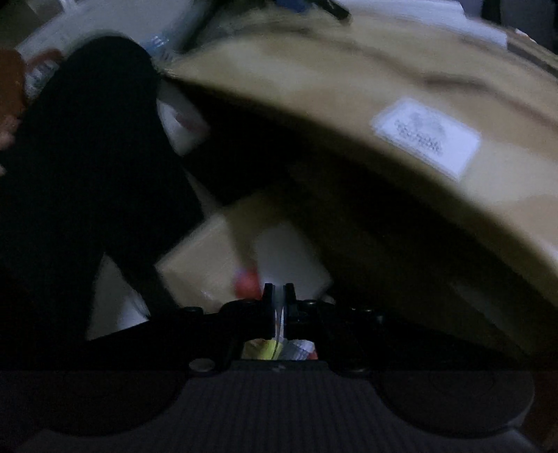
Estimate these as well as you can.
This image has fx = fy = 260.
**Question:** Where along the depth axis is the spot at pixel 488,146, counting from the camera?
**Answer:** 9.3 cm

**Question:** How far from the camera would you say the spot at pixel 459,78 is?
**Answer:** 13.6 cm

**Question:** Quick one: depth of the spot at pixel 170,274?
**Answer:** 29.0 cm

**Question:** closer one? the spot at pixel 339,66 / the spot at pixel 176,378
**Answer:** The spot at pixel 176,378

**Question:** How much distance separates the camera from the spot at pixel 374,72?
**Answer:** 15.0 cm

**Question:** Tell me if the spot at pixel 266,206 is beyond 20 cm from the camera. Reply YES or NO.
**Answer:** YES

